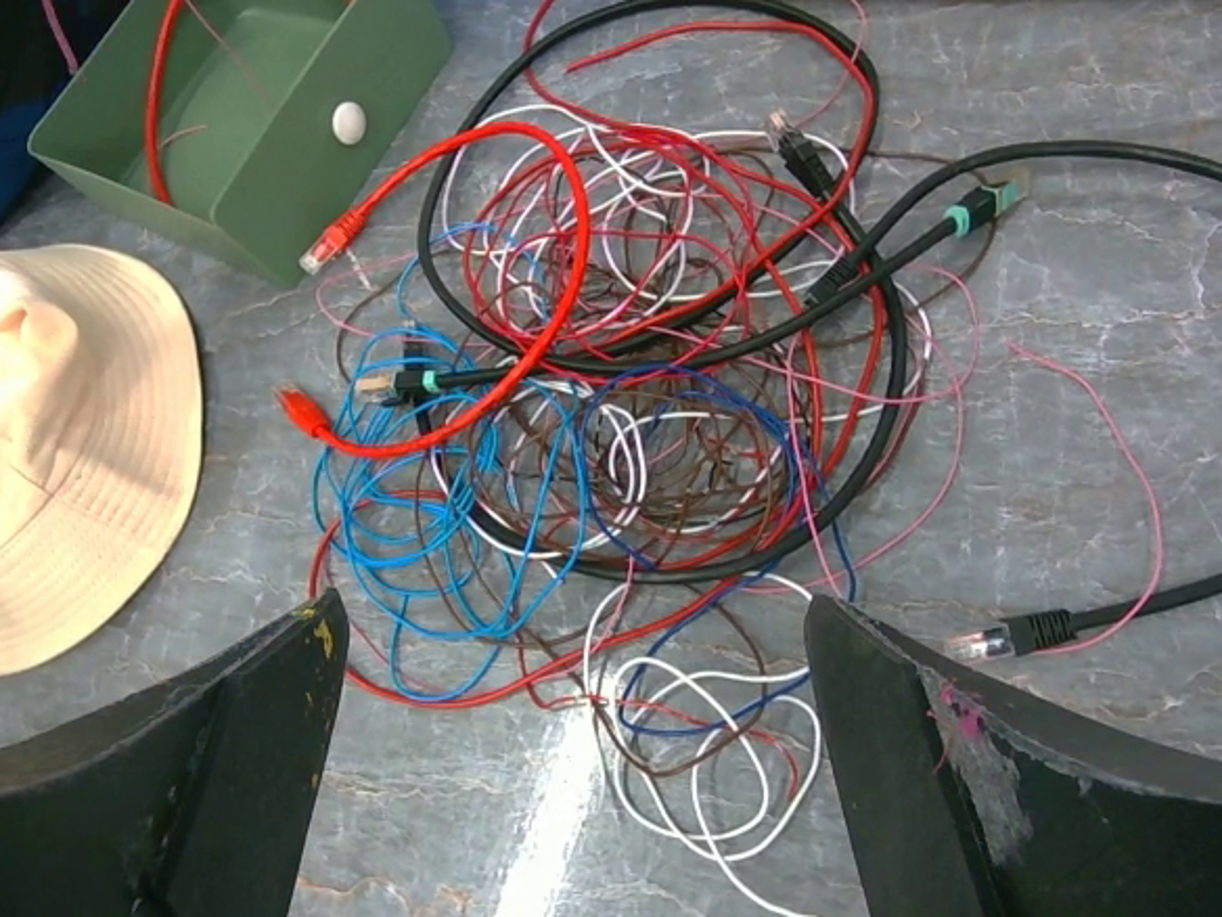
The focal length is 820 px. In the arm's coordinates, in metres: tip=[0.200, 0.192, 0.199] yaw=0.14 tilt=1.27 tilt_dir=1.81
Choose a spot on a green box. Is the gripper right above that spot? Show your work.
Green box: at (258, 168)
Where the gripper would land: (727, 725)
Offset right in the picture ≈ -0.210 m
Offset up in the picture ≈ 0.282 m
Picture right, in the arm's axes = (cos(yaw), sin(yaw)) = (cos(0.14), sin(0.14)) = (0.990, 0.140)
Picture up, in the arm's axes = (-sin(yaw), cos(yaw)) = (-0.140, 0.990)
Move = offset right × picture right + offset up × picture up = -0.210 × (0.990, 0.140) + 0.282 × (-0.140, 0.990) = (-0.247, 0.250) m
New position = tip + move = (0.200, 0.192) + (-0.247, 0.250) = (-0.047, 0.442) m
Distance to move = √((-0.247)² + 0.250²) = 0.351 m
Lined up (within 0.02 m)? 0.351 ≥ 0.02, so no
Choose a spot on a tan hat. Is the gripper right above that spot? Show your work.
Tan hat: at (61, 403)
Where the gripper would land: (727, 725)
Offset right in the picture ≈ -0.313 m
Offset up in the picture ≈ 0.167 m
Picture right, in the arm's axes = (cos(yaw), sin(yaw)) = (cos(0.14), sin(0.14)) = (0.990, 0.140)
Picture up, in the arm's axes = (-sin(yaw), cos(yaw)) = (-0.140, 0.990)
Move = offset right × picture right + offset up × picture up = -0.313 × (0.990, 0.140) + 0.167 × (-0.140, 0.990) = (-0.333, 0.122) m
New position = tip + move = (0.200, 0.192) + (-0.333, 0.122) = (-0.133, 0.314) m
Distance to move = √((-0.333)² + 0.122²) = 0.355 m
Lined up (within 0.02 m)? 0.355 ≥ 0.02, so no
